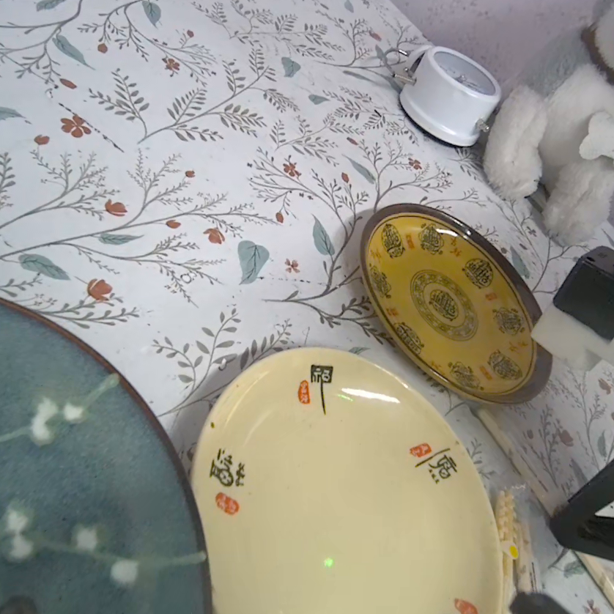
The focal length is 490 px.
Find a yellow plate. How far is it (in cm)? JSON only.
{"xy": [455, 304], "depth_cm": 33.7}
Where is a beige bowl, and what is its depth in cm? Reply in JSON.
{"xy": [338, 484], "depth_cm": 22.4}
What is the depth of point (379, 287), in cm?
31.1
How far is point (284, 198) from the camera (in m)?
0.325
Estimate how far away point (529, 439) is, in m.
0.297
